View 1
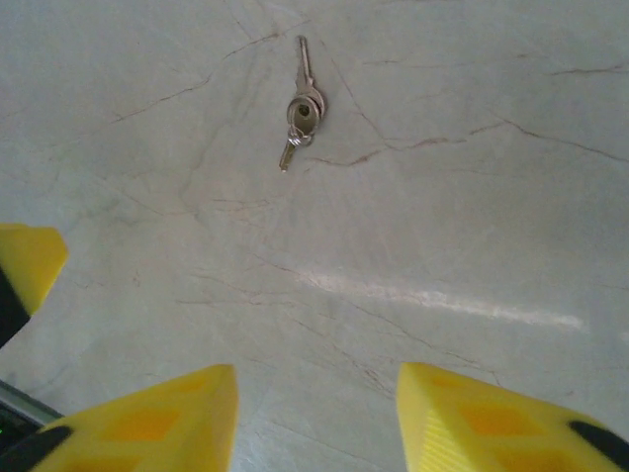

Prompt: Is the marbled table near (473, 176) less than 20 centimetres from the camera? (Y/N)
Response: Y.

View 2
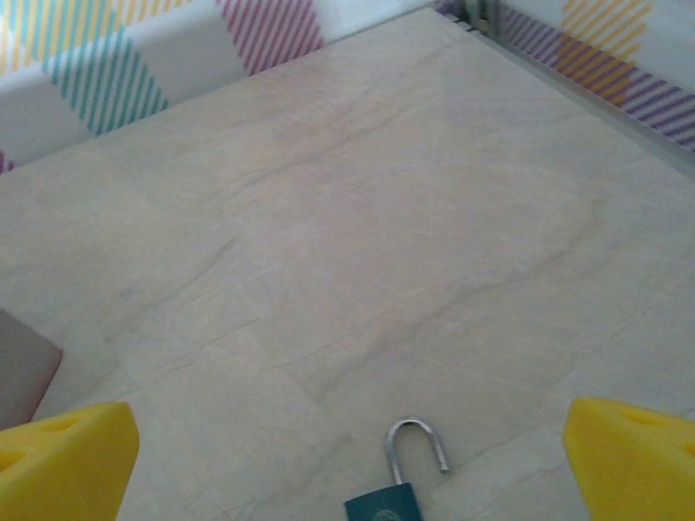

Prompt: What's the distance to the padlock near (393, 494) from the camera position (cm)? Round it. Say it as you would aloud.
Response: Fourteen centimetres.

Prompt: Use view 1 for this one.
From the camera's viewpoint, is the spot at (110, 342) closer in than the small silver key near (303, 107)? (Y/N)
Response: N.

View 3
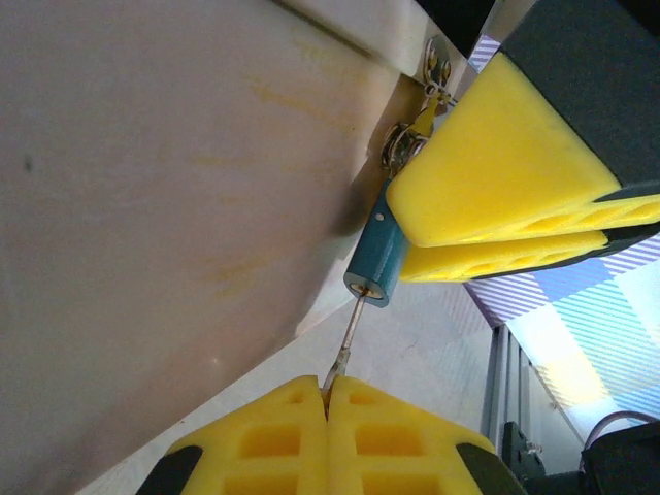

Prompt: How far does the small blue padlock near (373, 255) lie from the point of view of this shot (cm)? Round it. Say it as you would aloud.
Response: Nine centimetres.

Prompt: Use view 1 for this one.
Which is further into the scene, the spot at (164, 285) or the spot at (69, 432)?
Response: The spot at (164, 285).

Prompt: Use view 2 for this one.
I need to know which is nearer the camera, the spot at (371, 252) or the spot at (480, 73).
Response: The spot at (371, 252).

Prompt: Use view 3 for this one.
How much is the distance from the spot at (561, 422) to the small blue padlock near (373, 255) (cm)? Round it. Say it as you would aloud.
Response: Sixty-seven centimetres.

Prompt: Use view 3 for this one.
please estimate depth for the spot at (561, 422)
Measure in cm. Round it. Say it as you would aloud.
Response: Sixty centimetres.

